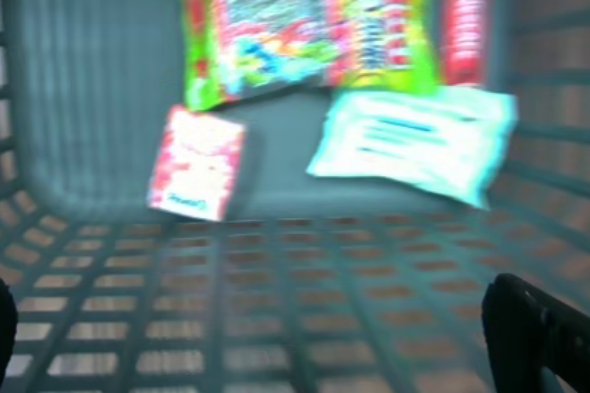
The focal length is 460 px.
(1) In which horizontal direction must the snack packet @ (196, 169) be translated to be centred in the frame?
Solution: right
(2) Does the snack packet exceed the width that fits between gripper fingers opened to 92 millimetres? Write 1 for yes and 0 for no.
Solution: 0
